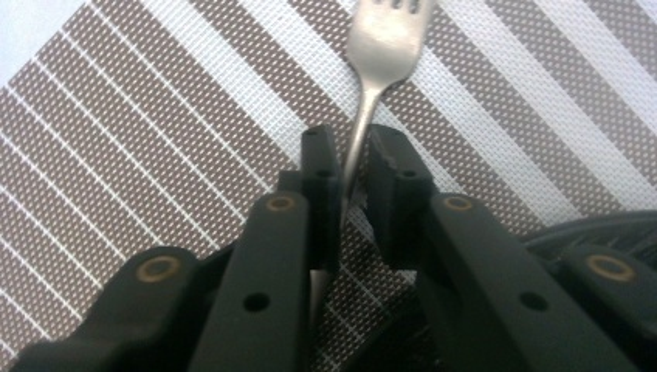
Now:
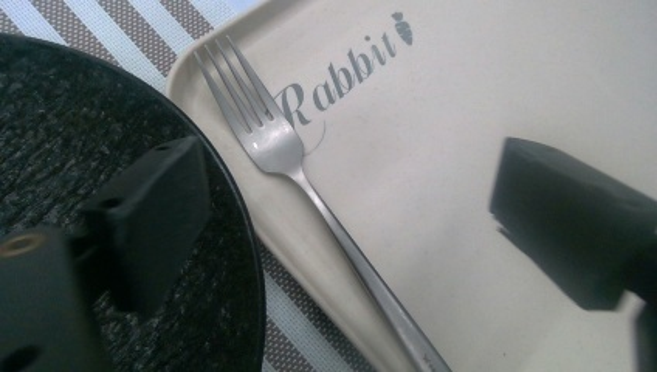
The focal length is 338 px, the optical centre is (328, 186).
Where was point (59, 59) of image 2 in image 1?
out of view
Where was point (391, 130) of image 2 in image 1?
out of view
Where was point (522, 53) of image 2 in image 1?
out of view
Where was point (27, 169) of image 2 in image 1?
out of view
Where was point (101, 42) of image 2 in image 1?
out of view
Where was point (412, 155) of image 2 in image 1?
out of view
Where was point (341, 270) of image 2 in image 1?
out of view
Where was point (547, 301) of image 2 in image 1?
out of view
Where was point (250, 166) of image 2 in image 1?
out of view
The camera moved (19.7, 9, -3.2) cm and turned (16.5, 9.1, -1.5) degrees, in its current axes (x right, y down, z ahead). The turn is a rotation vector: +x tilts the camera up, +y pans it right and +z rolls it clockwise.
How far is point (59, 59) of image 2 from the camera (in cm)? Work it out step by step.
In image 1: out of view, so can't triangulate
Depth by eye: about 12.8 cm
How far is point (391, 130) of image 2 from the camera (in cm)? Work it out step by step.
In image 1: out of view, so can't triangulate
Depth by eye: about 16.3 cm
